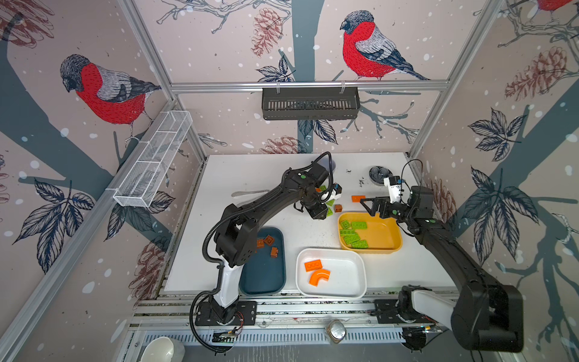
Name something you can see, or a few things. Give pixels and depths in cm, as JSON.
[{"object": "green lego brick in tray", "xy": [350, 238], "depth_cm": 90.8}, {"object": "orange curved lego arch", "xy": [323, 274], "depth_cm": 82.7}, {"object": "green long lego brick", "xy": [363, 243], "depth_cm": 89.8}, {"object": "orange flat lego plate", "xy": [315, 264], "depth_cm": 84.9}, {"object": "yellow rectangular tray", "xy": [382, 235], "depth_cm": 93.2}, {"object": "white bowl at bottom", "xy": [156, 348], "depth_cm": 61.1}]
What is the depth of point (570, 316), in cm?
54.1
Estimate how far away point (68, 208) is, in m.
0.55
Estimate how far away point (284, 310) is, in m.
0.76
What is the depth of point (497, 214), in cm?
73.2
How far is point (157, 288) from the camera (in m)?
0.85
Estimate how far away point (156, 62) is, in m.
0.86
